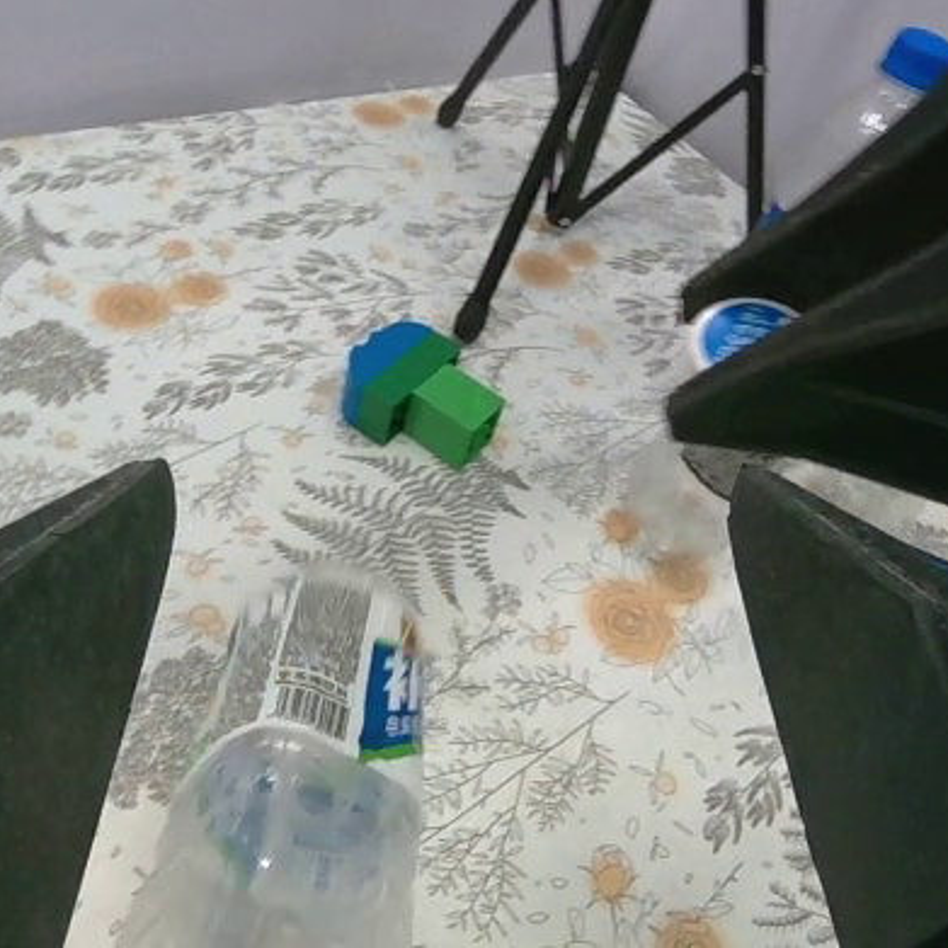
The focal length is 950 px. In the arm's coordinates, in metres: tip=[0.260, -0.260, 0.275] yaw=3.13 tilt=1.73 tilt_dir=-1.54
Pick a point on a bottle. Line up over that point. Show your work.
Bottle: at (289, 840)
Spot straight below the gripper: (310, 879)
Offset right in the image ≈ -0.008 m
Offset up in the image ≈ 0.007 m
Image right, in the arm's axes = (cos(yaw), sin(yaw)) = (cos(3.13), sin(3.13)) = (-1.000, 0.012)
Image up, in the arm's axes = (-sin(yaw), cos(yaw)) = (-0.012, -1.000)
Move = offset right × image right + offset up × image up = -0.008 × (-1.000, 0.012) + 0.007 × (-0.012, -1.000) = (0.008, -0.007) m
New position = tip + move = (0.260, -0.260) + (0.008, -0.007) = (0.268, -0.267) m
Distance to move = √(0.008² + (-0.007)²) = 0.011 m
Lined up already (within 0.02 m)? 0.011 < 0.02, so yes
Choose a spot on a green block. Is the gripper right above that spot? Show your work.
Green block: at (457, 413)
Spot straight below the gripper: (310, 879)
Offset right in the image ≈ 0.049 m
Offset up in the image ≈ 0.249 m
Image right, in the arm's axes = (cos(yaw), sin(yaw)) = (cos(3.13), sin(3.13)) = (-1.000, 0.012)
Image up, in the arm's axes = (-sin(yaw), cos(yaw)) = (-0.012, -1.000)
Move = offset right × image right + offset up × image up = 0.049 × (-1.000, 0.012) + 0.249 × (-0.012, -1.000) = (-0.052, -0.248) m
New position = tip + move = (0.260, -0.260) + (-0.052, -0.248) = (0.208, -0.508) m
Distance to move = √((-0.052)² + (-0.248)²) = 0.253 m
Lined up (within 0.02 m)? 0.253 ≥ 0.02, so no
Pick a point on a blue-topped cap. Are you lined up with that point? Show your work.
Blue-topped cap: at (920, 56)
Spot straight below the gripper: (310, 879)
Offset right in the image ≈ 0.208 m
Offset up in the image ≈ 0.308 m
Image right, in the arm's axes = (cos(yaw), sin(yaw)) = (cos(3.13), sin(3.13)) = (-1.000, 0.012)
Image up, in the arm's axes = (-sin(yaw), cos(yaw)) = (-0.012, -1.000)
Move = offset right × image right + offset up × image up = 0.208 × (-1.000, 0.012) + 0.308 × (-0.012, -1.000) = (-0.212, -0.306) m
New position = tip + move = (0.260, -0.260) + (-0.212, -0.306) = (0.048, -0.566) m
Distance to move = √((-0.212)² + (-0.306)²) = 0.372 m
Lined up (within 0.02 m)? 0.372 ≥ 0.02, so no
